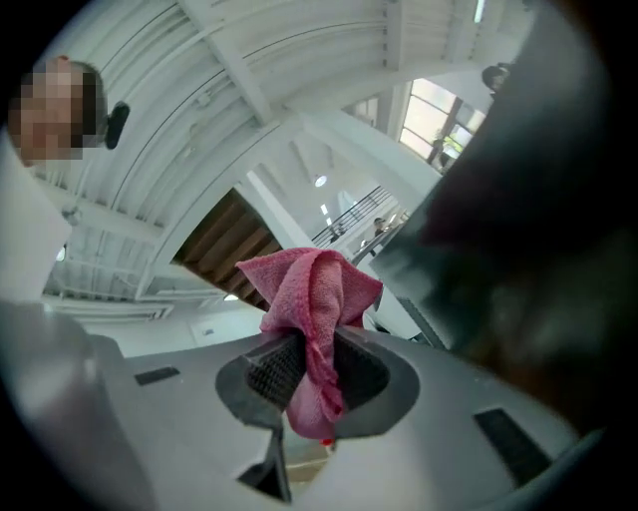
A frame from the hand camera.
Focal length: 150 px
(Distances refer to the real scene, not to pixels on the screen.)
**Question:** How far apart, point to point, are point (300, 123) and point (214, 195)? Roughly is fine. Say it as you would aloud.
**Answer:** one hundred fifteen centimetres

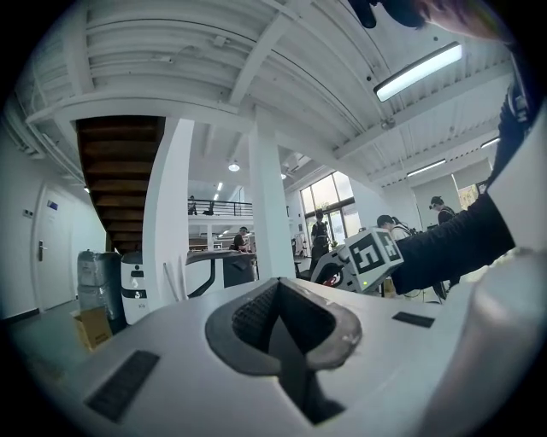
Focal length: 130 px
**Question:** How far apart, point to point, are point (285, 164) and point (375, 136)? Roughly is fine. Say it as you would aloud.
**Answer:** five hundred twenty-one centimetres

